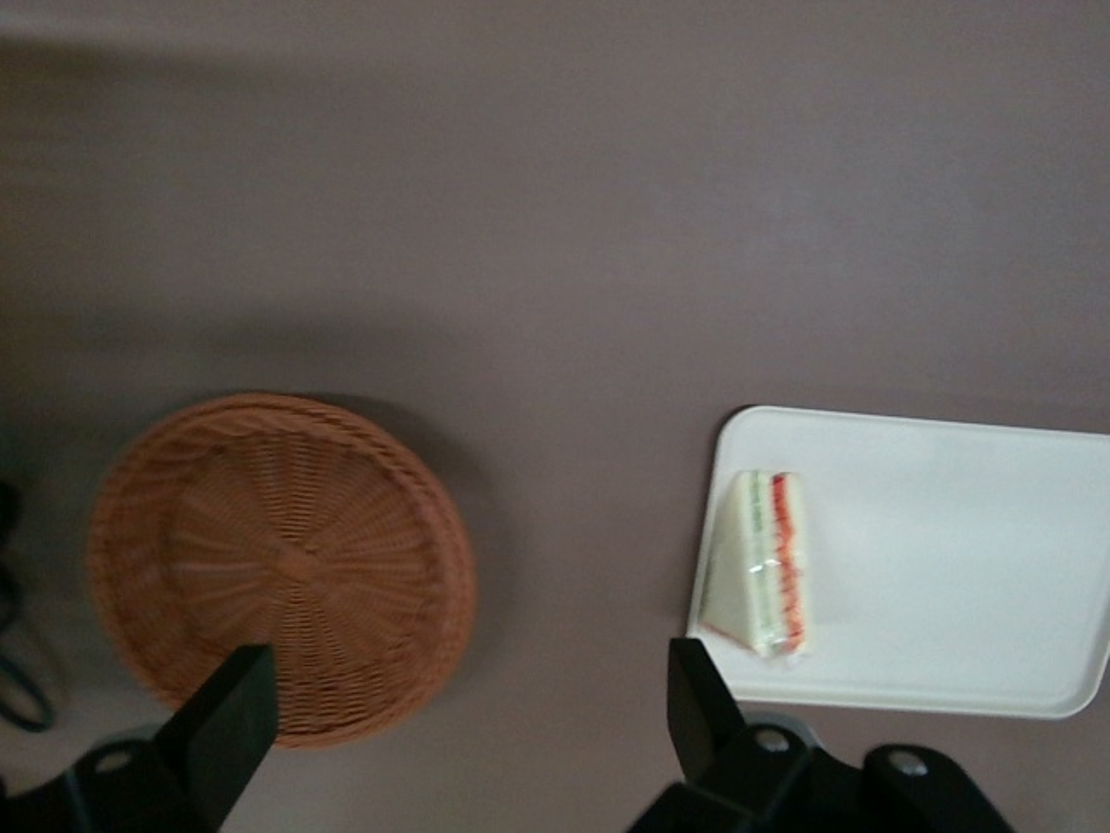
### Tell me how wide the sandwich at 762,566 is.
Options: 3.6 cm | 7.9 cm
7.9 cm

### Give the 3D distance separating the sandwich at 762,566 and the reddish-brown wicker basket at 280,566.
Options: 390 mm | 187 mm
390 mm

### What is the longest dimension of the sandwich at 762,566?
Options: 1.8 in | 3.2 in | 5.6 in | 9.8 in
5.6 in

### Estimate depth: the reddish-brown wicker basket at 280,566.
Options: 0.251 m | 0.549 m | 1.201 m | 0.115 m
0.549 m

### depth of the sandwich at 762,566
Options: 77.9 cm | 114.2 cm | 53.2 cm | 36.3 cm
53.2 cm

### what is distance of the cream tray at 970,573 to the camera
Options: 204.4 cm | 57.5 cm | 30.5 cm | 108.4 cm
57.5 cm

